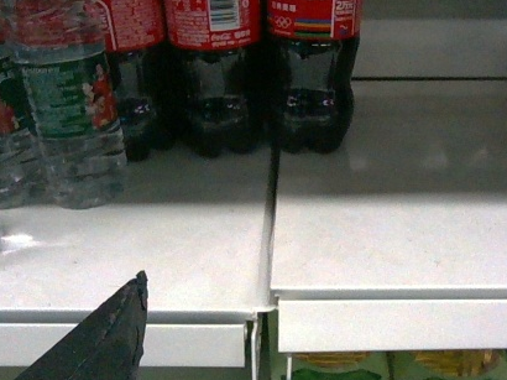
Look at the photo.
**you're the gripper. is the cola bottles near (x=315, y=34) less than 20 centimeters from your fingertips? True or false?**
false

